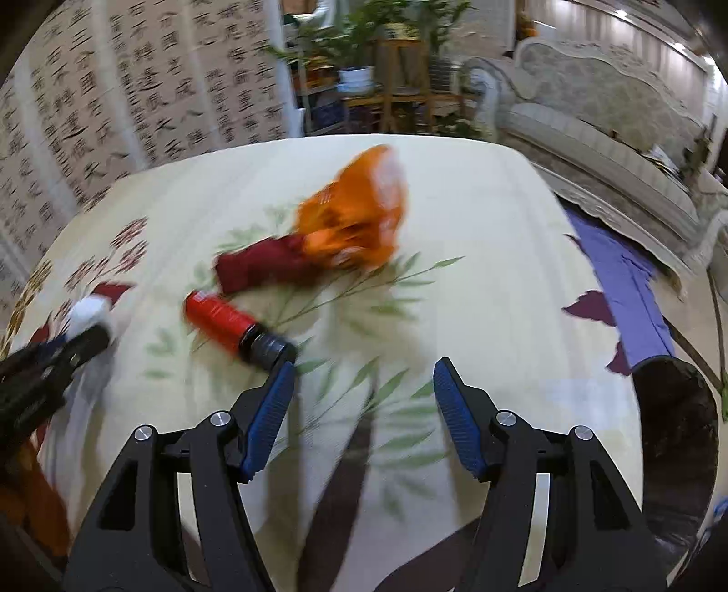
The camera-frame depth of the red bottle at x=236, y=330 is 12.3 cm.
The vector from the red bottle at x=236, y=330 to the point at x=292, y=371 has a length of 3.7 cm.
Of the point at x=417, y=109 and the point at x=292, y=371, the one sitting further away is the point at x=417, y=109.
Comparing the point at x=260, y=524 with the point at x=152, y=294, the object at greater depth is the point at x=152, y=294.
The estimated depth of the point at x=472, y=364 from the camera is 12.6 cm.
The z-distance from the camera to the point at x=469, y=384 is 12.0 cm.
